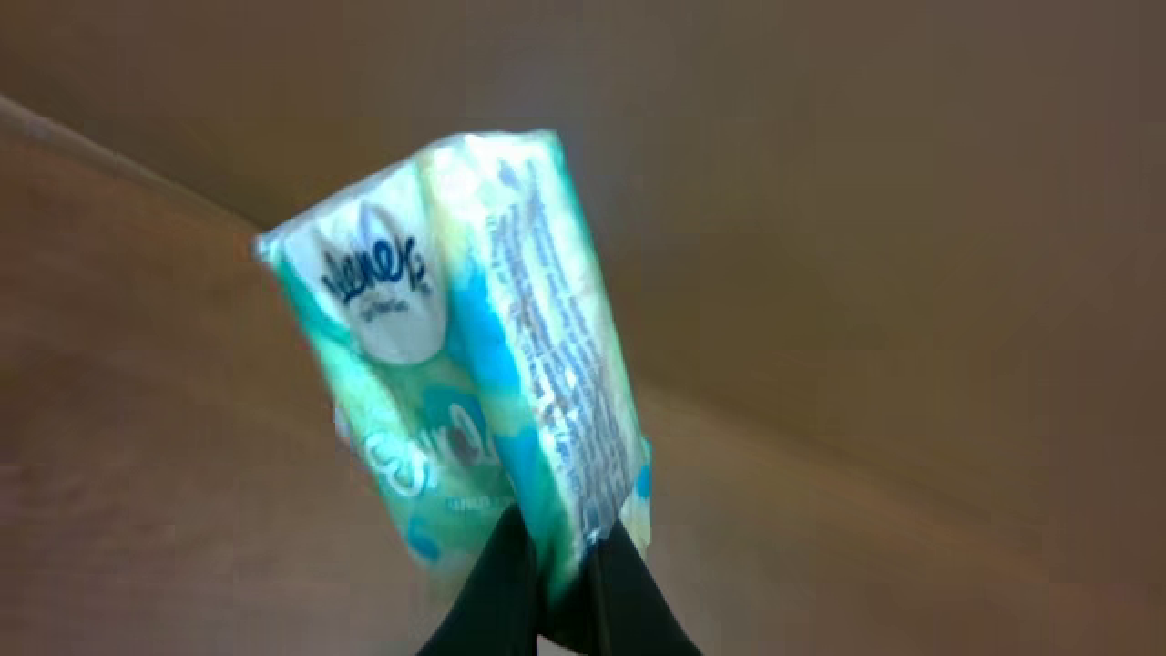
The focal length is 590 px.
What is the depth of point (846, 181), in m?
0.333
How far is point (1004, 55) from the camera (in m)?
0.261
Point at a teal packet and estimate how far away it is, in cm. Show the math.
Location: (434, 266)
Edges: (393, 167), (580, 562)
Size in the image = sqrt((580 - 393)^2 + (562 - 167)^2) = 437 px
Physical size: about 5.7 cm
Distance from the camera = focal length * physical size / size in the image = 590 * 5.7 / 437 = 7.7 cm
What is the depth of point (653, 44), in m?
0.313
